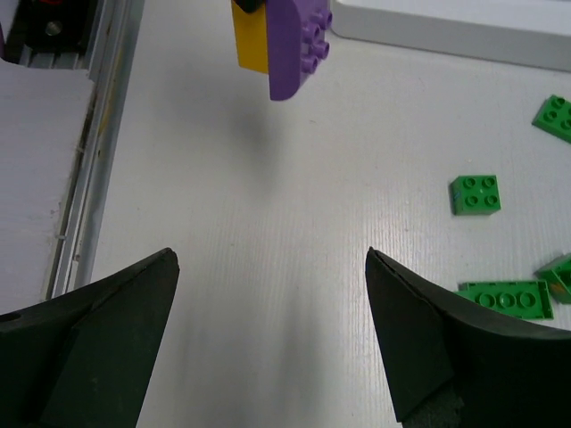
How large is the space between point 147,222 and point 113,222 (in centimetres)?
3.5

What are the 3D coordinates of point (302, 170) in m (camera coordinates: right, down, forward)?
(0.016, -0.047, 0.336)

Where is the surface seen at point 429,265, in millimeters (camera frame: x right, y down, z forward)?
(126, 40, 305)

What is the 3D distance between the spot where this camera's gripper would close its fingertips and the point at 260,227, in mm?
178

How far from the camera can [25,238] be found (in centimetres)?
34.1

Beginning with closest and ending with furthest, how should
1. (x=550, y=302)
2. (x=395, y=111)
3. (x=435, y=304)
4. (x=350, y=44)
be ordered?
(x=435, y=304)
(x=550, y=302)
(x=395, y=111)
(x=350, y=44)

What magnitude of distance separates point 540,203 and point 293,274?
0.23m

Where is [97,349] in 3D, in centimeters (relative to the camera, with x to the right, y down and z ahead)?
(-4.7, 3.3, 8.7)

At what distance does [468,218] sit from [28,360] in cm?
32.7

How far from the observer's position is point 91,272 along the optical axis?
1.088 ft

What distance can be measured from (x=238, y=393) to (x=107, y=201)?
0.22 m

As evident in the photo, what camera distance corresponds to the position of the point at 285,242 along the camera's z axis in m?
0.32

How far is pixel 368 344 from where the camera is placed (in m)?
0.29

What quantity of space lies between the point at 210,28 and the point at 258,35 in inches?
10.16

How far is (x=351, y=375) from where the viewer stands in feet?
0.95

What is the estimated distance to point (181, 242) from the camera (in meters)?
0.33

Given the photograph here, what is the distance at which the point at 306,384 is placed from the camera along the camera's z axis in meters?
0.29

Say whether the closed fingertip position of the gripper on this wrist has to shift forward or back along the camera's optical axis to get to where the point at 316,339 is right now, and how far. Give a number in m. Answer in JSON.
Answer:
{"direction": "forward", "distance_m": 0.149}

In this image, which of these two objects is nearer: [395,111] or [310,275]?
[310,275]

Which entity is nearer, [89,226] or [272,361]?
[272,361]

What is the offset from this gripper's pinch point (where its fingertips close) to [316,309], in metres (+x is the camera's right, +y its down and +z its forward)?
(0.033, 0.062, 0.155)

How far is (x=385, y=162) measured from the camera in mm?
331

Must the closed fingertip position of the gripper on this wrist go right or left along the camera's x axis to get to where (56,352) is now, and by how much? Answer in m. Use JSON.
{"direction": "left", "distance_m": 0.041}

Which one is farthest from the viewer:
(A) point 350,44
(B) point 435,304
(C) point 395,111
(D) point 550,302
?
(A) point 350,44

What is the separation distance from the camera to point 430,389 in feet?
0.28

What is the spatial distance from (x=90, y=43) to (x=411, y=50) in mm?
358
